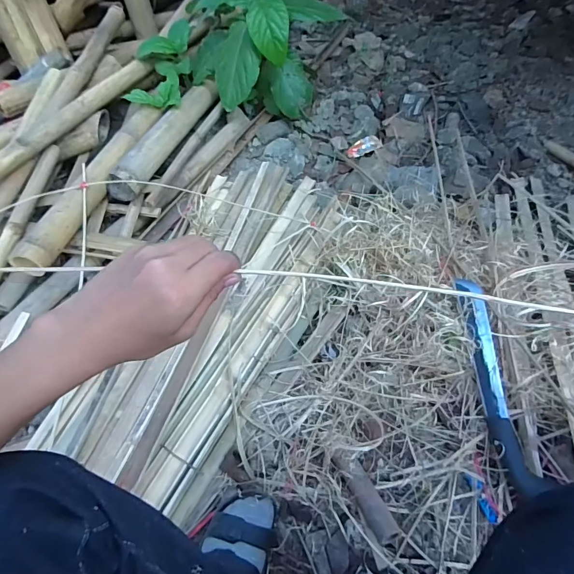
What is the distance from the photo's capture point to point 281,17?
963 mm

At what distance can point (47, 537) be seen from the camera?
10.39 inches

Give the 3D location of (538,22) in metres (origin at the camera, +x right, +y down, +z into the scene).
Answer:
(1.031, -1.084, 1.582)

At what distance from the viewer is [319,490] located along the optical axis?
24.92 inches

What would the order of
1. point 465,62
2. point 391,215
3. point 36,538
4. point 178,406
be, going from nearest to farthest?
point 36,538
point 178,406
point 391,215
point 465,62

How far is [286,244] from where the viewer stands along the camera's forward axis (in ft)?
2.900

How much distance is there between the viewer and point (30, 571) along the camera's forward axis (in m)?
0.252

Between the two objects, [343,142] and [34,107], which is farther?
[343,142]

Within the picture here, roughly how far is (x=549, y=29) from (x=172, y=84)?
151.0 cm

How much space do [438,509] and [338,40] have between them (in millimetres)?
1599

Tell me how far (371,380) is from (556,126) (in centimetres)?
108.8

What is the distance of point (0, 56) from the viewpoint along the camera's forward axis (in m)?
1.282

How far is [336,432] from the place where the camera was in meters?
0.673

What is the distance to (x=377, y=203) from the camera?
0.899 metres

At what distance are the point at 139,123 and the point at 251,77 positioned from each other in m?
0.330

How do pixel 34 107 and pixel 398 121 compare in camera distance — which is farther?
pixel 398 121

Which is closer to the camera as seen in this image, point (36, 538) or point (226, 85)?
point (36, 538)

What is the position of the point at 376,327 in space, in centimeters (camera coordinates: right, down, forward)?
(17.8, 8.1, 76.8)

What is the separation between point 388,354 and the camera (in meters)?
0.753

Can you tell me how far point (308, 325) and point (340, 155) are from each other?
0.616 metres

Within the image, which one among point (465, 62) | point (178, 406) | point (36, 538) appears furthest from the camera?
point (465, 62)

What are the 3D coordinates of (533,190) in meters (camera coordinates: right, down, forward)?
(0.674, -0.265, 1.054)

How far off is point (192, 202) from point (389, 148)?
2.071ft
